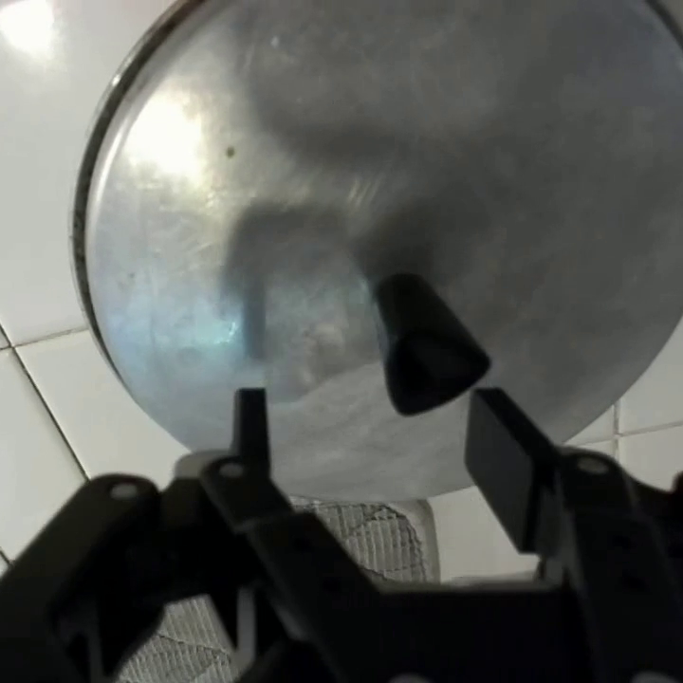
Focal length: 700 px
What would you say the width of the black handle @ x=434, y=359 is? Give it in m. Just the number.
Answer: 0.02
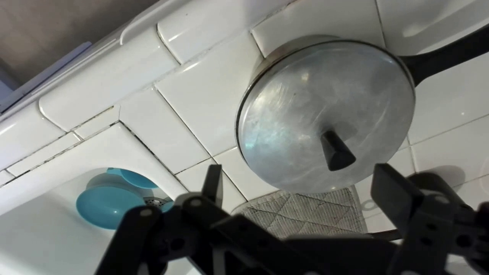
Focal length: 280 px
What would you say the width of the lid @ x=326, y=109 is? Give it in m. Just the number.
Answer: 0.15
